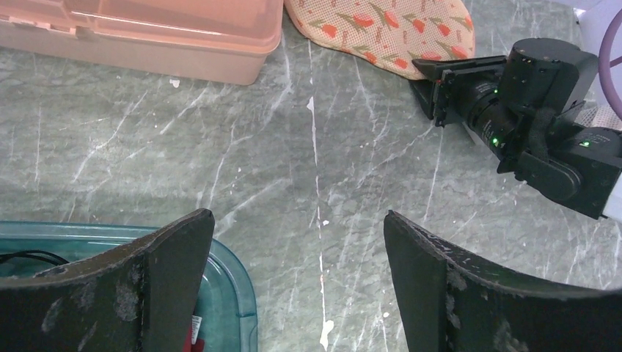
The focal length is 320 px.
Given 70 centimetres, is point (28, 132) nearer the camera than that? Write 1 for yes and 0 for no.
Answer:
1
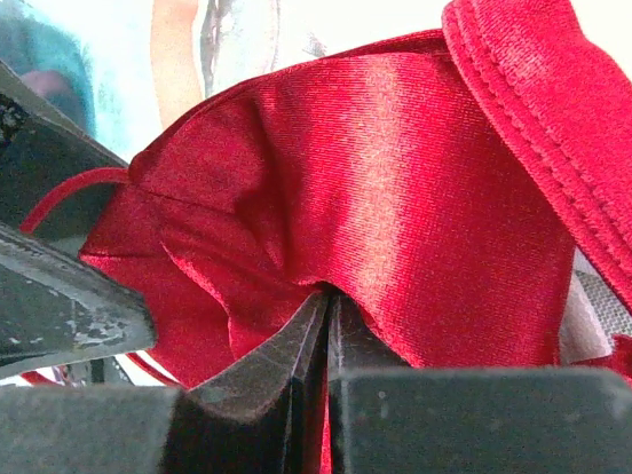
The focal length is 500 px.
Given 20 centimetres, is point (358, 274) nearer the camera than that? Write 1 for yes and 0 for no.
Answer:
1
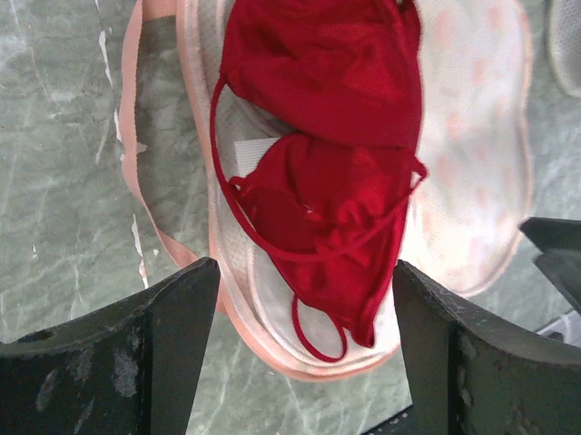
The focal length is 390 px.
Given 30 centimetres, is point (51, 19) nearer the camera than that? Write 1 for yes and 0 for no.
Answer:
1
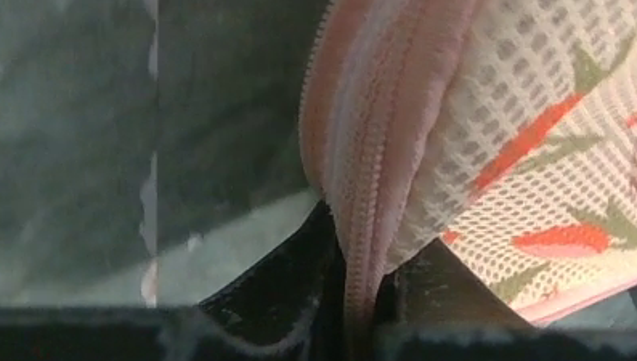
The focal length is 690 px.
Given 6 centimetres, is point (77, 2) nearer the camera than that? Write 1 for yes and 0 for no.
Answer:
0
